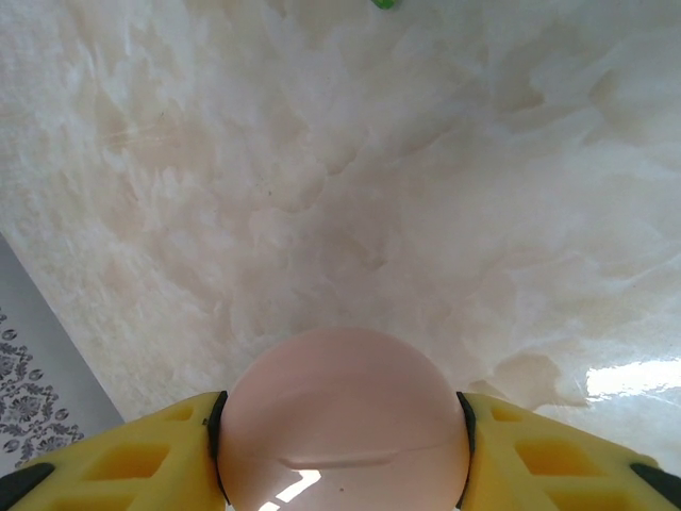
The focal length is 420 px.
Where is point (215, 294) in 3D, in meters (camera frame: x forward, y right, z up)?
(0.274, -0.082, -0.022)

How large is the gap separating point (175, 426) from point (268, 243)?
0.153m

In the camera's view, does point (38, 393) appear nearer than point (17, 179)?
No

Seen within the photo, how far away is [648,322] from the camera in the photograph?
132 millimetres

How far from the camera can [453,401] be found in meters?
0.084

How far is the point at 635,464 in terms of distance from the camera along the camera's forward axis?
0.062m

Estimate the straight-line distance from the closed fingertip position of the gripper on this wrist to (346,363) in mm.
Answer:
19

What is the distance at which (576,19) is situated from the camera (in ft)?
0.368

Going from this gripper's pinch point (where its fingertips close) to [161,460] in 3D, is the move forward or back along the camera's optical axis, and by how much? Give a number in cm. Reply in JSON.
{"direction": "back", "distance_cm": 2.7}

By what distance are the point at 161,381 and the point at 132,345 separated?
4.5cm

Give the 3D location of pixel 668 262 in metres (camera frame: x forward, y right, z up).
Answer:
(0.122, 0.097, -0.001)

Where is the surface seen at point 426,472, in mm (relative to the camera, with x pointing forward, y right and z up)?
(76, 16, -39)

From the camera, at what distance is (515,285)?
0.501 ft

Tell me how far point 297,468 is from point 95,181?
307 millimetres

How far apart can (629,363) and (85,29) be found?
12.40 inches

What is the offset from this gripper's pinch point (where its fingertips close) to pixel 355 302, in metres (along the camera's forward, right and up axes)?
(0.110, 0.007, 0.015)

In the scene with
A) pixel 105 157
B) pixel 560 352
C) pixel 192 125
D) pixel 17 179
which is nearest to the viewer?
pixel 560 352

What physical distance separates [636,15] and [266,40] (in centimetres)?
12.8

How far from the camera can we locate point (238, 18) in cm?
17.6

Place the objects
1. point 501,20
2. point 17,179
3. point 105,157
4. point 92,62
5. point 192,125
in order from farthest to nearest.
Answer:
point 17,179 > point 105,157 > point 92,62 > point 192,125 > point 501,20

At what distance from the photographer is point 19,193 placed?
16.27 inches

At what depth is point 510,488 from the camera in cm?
6.2

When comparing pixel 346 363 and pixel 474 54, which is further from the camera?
pixel 474 54

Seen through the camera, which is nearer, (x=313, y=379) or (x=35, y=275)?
(x=313, y=379)

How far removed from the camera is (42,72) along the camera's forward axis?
0.290 metres

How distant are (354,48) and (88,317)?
421 millimetres

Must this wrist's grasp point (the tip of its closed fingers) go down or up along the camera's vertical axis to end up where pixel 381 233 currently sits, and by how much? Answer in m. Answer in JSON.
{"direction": "up", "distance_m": 0.046}
